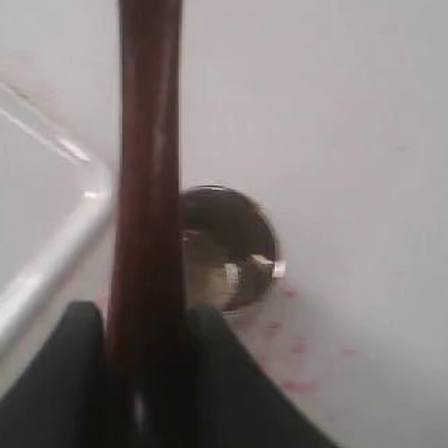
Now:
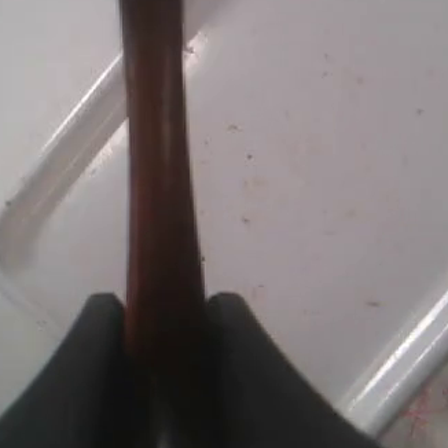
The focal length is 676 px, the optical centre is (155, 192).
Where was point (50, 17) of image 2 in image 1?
out of view
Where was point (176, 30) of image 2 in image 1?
moved
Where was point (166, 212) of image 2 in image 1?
moved
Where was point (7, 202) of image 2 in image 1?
out of view
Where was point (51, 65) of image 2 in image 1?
out of view
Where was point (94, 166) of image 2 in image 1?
out of view
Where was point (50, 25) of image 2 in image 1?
out of view
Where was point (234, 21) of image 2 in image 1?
out of view
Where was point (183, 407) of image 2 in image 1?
on the gripper
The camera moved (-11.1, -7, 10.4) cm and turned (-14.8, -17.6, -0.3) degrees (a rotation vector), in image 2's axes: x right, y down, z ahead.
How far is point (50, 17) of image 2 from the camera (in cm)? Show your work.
Match in image 1: out of view, so can't triangulate
Depth ≈ 35.1 cm
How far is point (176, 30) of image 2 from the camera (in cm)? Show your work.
Match in image 1: it moved, so can't triangulate
Depth ≈ 10.1 cm
